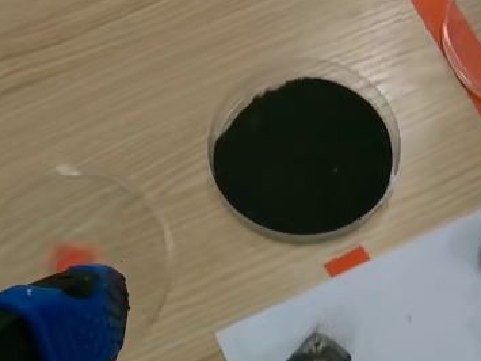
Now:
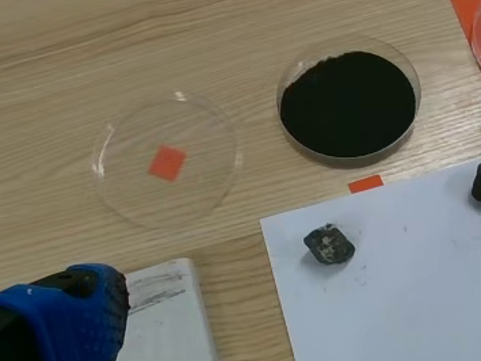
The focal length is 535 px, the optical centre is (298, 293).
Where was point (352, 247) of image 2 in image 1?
[347, 354]
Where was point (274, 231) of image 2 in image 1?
[237, 347]
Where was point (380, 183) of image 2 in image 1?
[365, 258]
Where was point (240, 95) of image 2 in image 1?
[155, 157]
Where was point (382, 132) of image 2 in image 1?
[357, 188]
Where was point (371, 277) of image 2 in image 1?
out of view
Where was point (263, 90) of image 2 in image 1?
[185, 146]
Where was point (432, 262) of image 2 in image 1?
[452, 357]
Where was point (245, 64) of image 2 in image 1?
[154, 111]
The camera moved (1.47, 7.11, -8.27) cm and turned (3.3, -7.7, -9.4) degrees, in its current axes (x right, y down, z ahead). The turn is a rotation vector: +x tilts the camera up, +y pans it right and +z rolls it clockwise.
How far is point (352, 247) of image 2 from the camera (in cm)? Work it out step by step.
Match in image 1: (347, 354)
Lens distortion: small
With the camera's turn undone = (347, 354) rotated by (-3.3, 7.7, 9.4) degrees = (408, 400)
Disparity in y = 400 - 247 = 153 px
Pixels from centre = 400 - 293 = 107 px
Depth = (focal length * move down - pixels from centre * move ahead) / disparity = (535 * 7.11 - 107 * (-8.27)) / 153 = (3803.85 - (-884.89)) / 153 = 4688.74 / 153 = 30.6 cm
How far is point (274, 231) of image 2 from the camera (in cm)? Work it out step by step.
Match in image 1: (237, 347)
Lens distortion: small
With the camera's turn undone = (237, 347) rotated by (-3.3, 7.7, 9.4) degrees = (298, 373)
Disparity in y = 373 - 231 = 142 px
Pixels from centre = 373 - 293 = 80 px
Depth = (focal length * move down - pixels from centre * move ahead) / disparity = (535 * 7.11 - 80 * (-8.27)) / 142 = (3803.85 - (-661.6)) / 142 = 4465.45 / 142 = 31.4 cm
